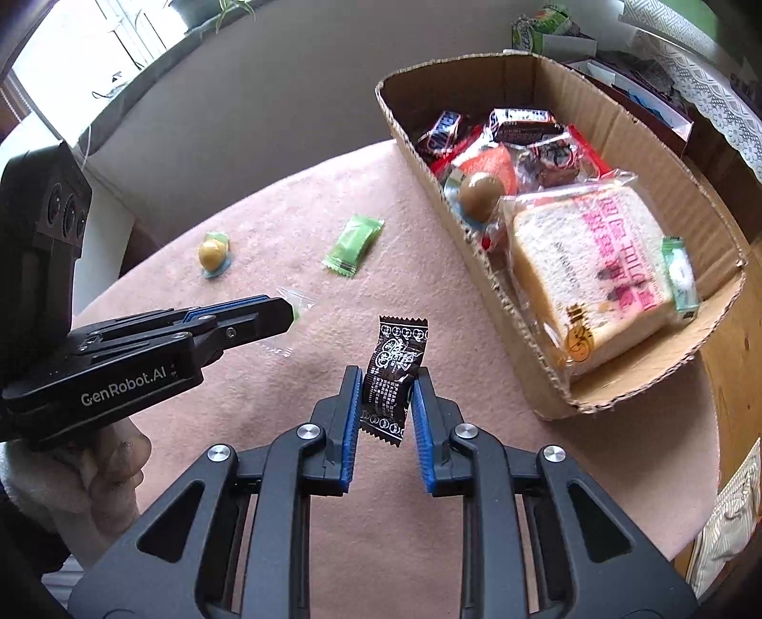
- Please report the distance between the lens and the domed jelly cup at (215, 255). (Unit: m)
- 0.219 meters.
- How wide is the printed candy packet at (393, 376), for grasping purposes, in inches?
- 0.8 inches.
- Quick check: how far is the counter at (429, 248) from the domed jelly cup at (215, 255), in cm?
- 17.6 centimeters.
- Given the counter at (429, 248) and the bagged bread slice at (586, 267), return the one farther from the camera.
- The counter.
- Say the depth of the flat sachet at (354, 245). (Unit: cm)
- 19.8 centimeters.
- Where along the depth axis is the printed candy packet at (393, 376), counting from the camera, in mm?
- 112 millimeters.
